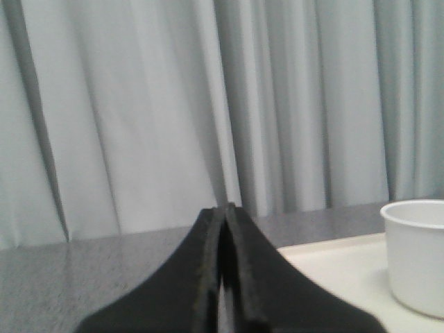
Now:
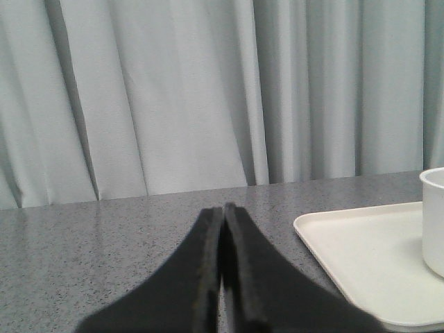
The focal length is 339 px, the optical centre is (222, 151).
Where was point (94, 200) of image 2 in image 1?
[63, 241]
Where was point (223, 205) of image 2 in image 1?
hidden
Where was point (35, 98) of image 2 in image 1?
[5, 137]
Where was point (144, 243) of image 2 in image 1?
[116, 285]
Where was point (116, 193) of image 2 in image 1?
[88, 232]
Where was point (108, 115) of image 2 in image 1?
[81, 153]
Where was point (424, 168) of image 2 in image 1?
[390, 199]
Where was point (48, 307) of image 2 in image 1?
out of view
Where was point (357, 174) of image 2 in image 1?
[328, 207]
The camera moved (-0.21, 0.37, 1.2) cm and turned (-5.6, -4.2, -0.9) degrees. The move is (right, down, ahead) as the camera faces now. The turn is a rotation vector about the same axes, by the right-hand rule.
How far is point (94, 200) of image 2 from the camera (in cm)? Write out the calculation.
Same point in image 1: (63, 241)
Lens distortion: small
With the camera's turn undone = (63, 241) rotated by (5.6, 4.2, 0.9) degrees = (94, 202)
Shift in y = 202 − 200 = 2 px, too small to triangulate
Depth by eye ≈ 63.2 cm
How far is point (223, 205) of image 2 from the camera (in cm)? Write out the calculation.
Same point in image 1: hidden, so can't triangulate
Depth by eye ≈ 54.8 cm
